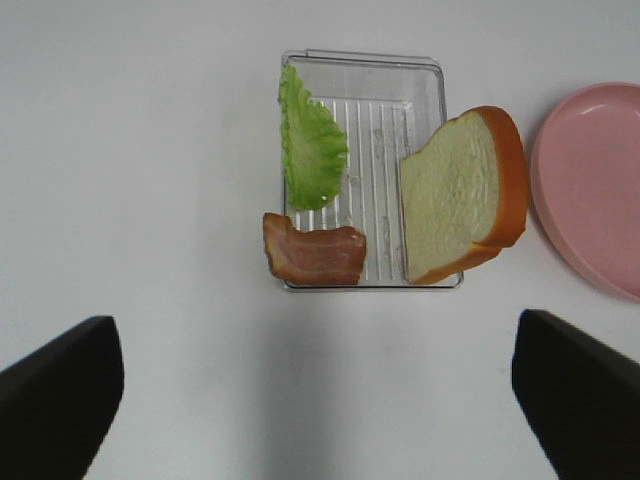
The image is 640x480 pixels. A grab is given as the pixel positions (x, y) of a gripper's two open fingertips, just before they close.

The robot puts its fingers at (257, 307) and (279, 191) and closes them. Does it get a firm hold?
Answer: Yes

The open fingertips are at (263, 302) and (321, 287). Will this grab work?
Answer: No

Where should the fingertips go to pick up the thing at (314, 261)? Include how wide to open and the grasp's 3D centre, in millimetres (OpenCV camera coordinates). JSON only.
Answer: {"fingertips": [[273, 196], [290, 305]], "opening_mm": 78, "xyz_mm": [-25, 21, 340]}

